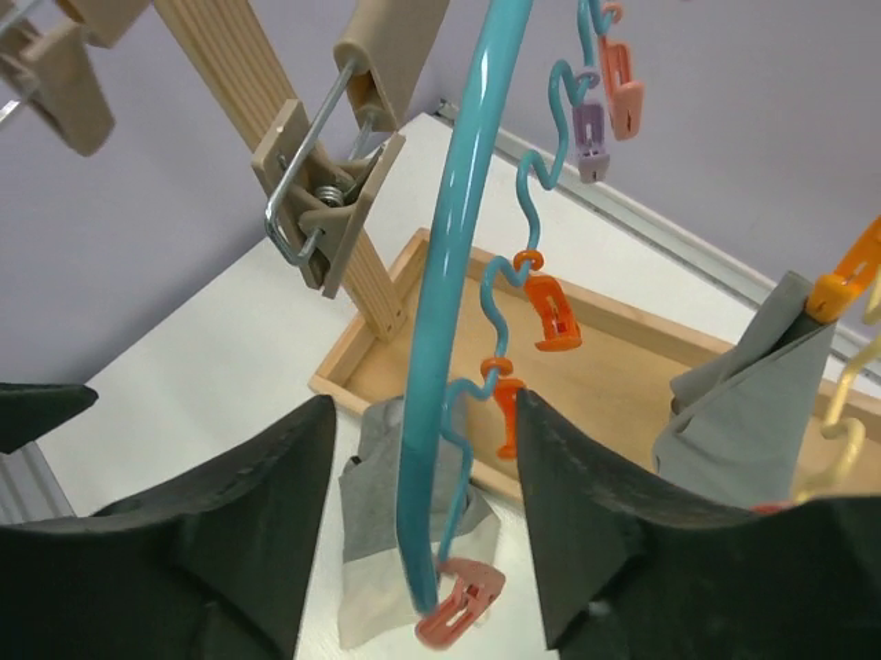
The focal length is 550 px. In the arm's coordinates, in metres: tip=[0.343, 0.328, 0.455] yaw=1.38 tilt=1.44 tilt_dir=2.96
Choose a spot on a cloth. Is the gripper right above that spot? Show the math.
Cloth: pixel (730, 446)
Going straight down, the gripper lands at: (424, 404)
Offset right in the picture ≈ 0.154 m
Offset up in the picture ≈ 0.054 m (measured in the arm's xy plane; from this camera angle, the point appears below the landing spot)
Picture right, in the arm's axes = (cos(yaw), sin(yaw)) = (cos(1.38), sin(1.38)) = (0.190, 0.982)
Picture up, in the arm's axes = (-sin(yaw), cos(yaw)) = (-0.982, 0.190)
Move = offset right * picture right + offset up * picture up = 0.154 * (0.190, 0.982) + 0.054 * (-0.982, 0.190) = (-0.024, 0.161) m
Target = tip + move = (0.343, 0.328) + (-0.024, 0.161) = (0.319, 0.489) m
Length of the move = sqrt((-0.024)^2 + 0.161^2) = 0.163 m
Lined up (within 0.02 m)? 0.163 >= 0.02, so no
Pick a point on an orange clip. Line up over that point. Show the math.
Orange clip: pixel (836, 289)
Going straight down, the gripper lands at: (424, 404)
Offset right in the picture ≈ 0.178 m
Offset up in the picture ≈ 0.086 m
Picture right, in the arm's axes = (cos(yaw), sin(yaw)) = (cos(1.38), sin(1.38)) = (0.190, 0.982)
Picture up, in the arm's axes = (-sin(yaw), cos(yaw)) = (-0.982, 0.190)
Move = offset right * picture right + offset up * picture up = 0.178 * (0.190, 0.982) + 0.086 * (-0.982, 0.190) = (-0.051, 0.191) m
Target = tip + move = (0.343, 0.328) + (-0.051, 0.191) = (0.292, 0.519) m
Length of the move = sqrt((-0.051)^2 + 0.191^2) = 0.198 m
Lined up before moving (within 0.02 m)? 0.198 >= 0.02, so no
